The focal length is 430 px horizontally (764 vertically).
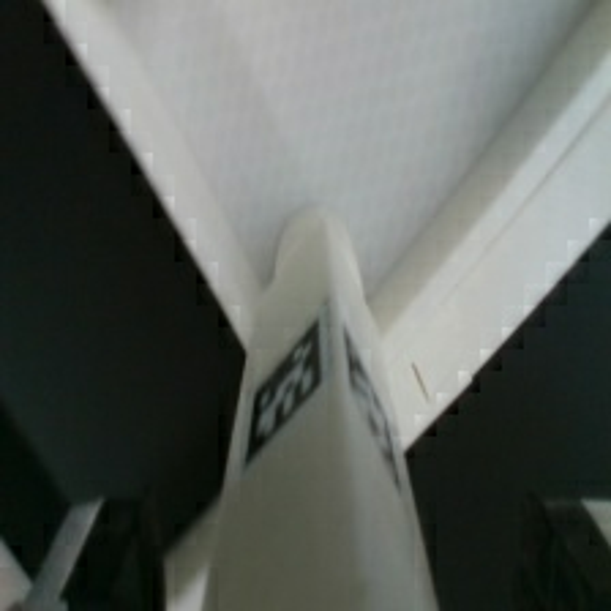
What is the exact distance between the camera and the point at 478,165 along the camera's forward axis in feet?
0.543

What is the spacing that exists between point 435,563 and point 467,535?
17 millimetres

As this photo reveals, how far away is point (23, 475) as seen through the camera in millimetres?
198

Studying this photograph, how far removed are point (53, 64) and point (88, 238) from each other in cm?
3.9

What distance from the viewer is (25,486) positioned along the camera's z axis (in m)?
0.200

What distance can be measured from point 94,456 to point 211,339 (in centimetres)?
6.4

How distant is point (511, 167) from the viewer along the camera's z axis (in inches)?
5.87

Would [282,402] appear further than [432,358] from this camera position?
No

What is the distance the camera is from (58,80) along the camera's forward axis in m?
0.162

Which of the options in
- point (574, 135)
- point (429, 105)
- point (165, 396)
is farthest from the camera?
point (165, 396)

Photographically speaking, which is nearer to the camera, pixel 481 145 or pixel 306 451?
pixel 306 451

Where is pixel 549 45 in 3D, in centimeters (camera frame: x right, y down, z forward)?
(8.8, -5.3, 15.8)

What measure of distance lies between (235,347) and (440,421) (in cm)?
9.3

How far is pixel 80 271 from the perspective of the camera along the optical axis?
178 millimetres

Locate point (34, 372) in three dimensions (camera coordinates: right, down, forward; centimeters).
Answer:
(-11.9, 1.7, 18.7)

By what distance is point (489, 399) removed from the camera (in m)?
0.193

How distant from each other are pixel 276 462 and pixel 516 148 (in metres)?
0.113

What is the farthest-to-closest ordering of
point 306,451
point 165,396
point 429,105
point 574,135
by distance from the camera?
1. point 165,396
2. point 429,105
3. point 574,135
4. point 306,451

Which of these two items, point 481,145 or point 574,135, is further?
point 481,145

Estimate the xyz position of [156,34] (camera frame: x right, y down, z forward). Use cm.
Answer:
(-5.5, -5.4, 15.7)

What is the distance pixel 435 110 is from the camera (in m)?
0.163

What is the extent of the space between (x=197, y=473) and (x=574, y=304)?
170 millimetres

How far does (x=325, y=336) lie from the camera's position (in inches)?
3.97
